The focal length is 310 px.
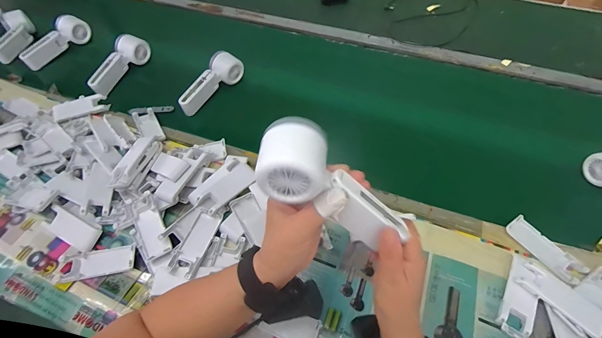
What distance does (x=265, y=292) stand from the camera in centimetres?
32.9

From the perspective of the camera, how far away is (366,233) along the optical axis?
0.295 meters

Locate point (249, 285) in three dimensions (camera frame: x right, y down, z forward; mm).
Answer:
(-54, 122, 321)

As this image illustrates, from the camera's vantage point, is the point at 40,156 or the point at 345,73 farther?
the point at 345,73

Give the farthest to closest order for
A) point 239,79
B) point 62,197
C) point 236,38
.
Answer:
1. point 236,38
2. point 239,79
3. point 62,197

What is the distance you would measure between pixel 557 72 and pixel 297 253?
76.5 centimetres

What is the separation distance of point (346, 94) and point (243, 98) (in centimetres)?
25.2

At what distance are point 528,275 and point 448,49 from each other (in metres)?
0.540

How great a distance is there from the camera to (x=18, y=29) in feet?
2.571

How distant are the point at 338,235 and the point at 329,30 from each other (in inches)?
21.89

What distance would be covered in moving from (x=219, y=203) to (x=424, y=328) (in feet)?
1.099

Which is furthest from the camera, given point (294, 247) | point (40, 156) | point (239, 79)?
point (239, 79)

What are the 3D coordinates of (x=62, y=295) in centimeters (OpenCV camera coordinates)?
(-33.6, 17.9, 43.2)

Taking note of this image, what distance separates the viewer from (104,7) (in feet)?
2.934

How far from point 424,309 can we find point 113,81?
0.750 metres

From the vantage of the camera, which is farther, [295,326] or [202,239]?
[202,239]

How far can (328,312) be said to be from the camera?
418 mm

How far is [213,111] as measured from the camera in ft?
2.196

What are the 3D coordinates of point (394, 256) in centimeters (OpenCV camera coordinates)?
(8.9, 8.3, 29.2)

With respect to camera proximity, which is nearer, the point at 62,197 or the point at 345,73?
the point at 62,197

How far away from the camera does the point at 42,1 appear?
3.432 feet

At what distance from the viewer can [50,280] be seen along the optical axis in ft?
1.447

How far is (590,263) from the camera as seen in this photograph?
0.437m
